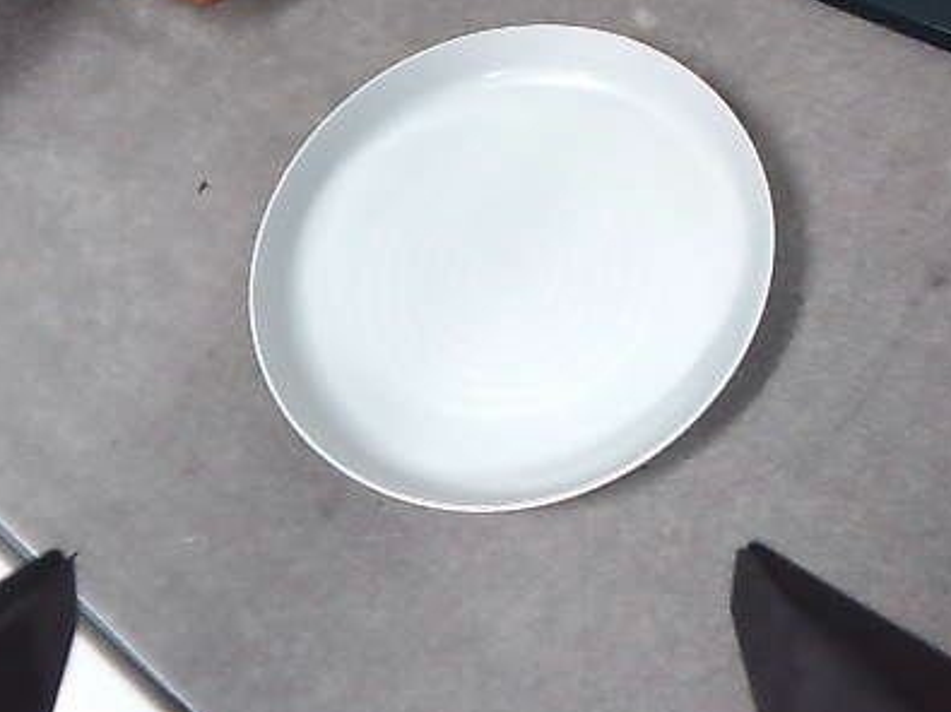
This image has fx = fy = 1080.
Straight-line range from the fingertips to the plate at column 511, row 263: 0.274 metres.
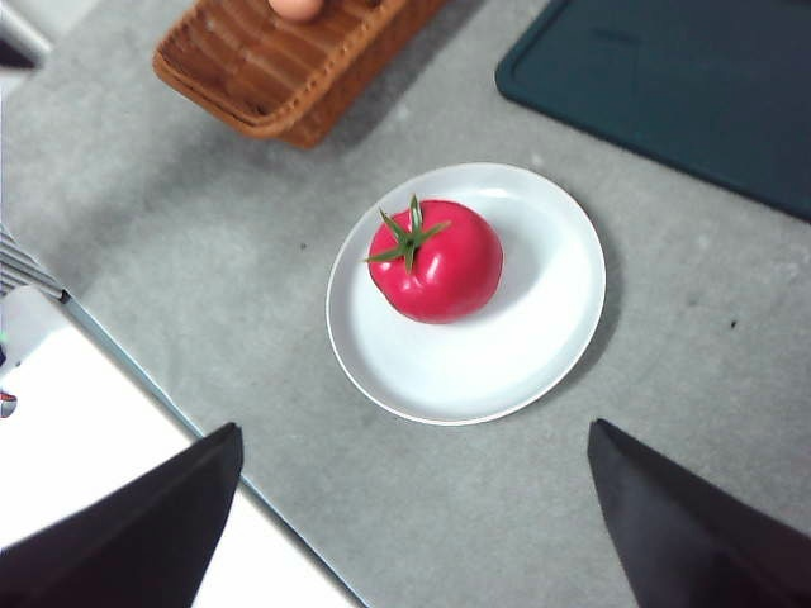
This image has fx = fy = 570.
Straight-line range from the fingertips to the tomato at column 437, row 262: 0.216 metres.
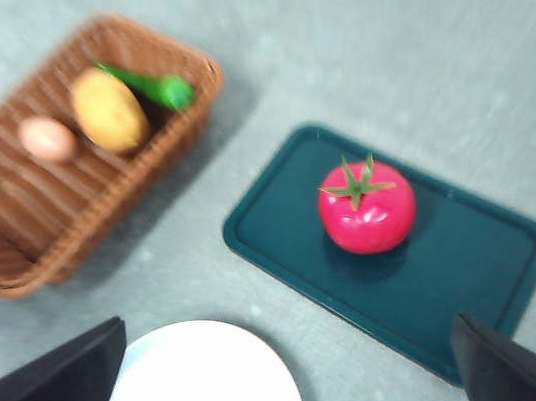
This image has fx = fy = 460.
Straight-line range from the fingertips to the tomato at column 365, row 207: 0.250 metres.
